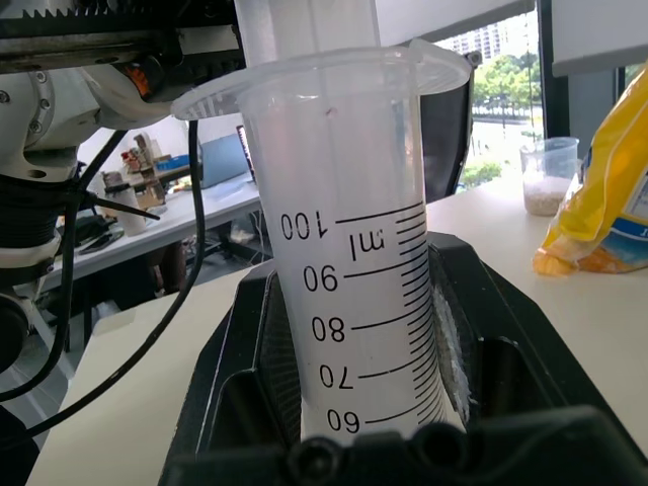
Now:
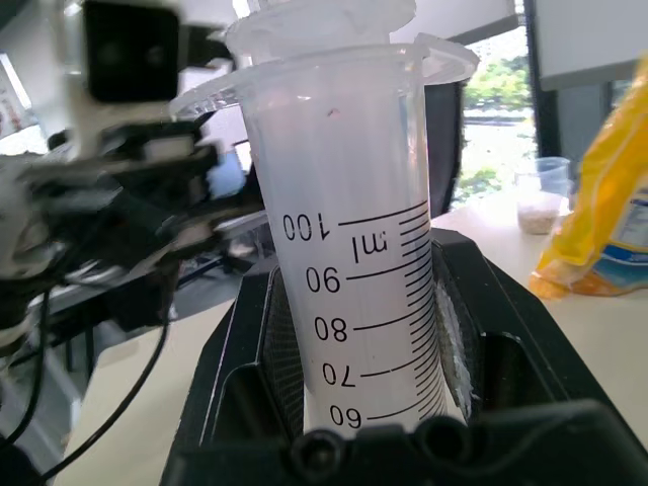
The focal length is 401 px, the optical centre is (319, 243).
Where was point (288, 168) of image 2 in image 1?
moved
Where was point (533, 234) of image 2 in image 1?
[539, 215]
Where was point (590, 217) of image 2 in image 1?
[602, 189]
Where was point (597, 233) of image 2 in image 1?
[609, 206]
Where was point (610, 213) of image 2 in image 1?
[622, 185]
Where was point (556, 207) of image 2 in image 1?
[564, 188]
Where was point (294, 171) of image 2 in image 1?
moved
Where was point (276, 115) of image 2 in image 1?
moved
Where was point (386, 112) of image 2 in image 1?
moved
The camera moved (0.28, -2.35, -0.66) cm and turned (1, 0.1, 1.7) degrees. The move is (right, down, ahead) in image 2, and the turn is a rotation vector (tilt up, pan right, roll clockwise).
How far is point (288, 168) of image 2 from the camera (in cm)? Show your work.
In image 1: it moved, so can't triangulate
Depth by eye ≈ 7.1 cm
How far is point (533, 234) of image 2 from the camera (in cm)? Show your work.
In image 1: (539, 215)
Lens distortion: small
Corrected for the turn = (539, 215) rotated by (-1, -0.1, -1.7) degrees = (537, 216)
Disparity in y = 216 − 234 = -18 px
Pixels from centre = 216 − 243 = -27 px
Depth = (focal length × move down − pixels from centre × move ahead) / disparity = (401 × (-2.35) − (-27) × (-0.66)) / (-18) = (-942.35 − 17.82) / (-18) = -960.17 / (-18) = 53.3 cm
